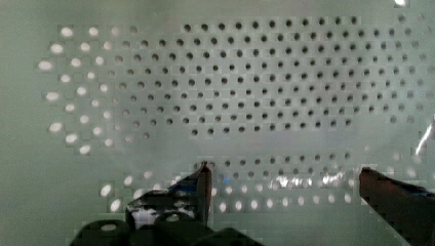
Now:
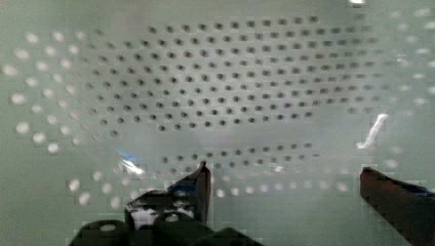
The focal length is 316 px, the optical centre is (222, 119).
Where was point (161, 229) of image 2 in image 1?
on the gripper
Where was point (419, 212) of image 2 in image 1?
on the gripper
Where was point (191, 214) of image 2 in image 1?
on the gripper
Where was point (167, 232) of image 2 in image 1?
on the gripper
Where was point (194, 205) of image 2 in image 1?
on the gripper
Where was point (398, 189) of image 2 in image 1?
on the gripper
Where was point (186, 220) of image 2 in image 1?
on the gripper
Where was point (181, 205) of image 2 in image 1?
on the gripper
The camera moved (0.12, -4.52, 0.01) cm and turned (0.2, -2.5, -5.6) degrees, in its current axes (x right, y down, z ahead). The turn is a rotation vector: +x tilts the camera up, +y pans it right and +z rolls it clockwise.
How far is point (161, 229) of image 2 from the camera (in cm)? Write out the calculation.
Same point in image 1: it moves with the camera, so can't triangulate
Estimated depth ≈ 9.8 cm
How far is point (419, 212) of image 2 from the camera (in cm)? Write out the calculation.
Same point in image 1: it moves with the camera, so can't triangulate
Estimated depth ≈ 12.3 cm
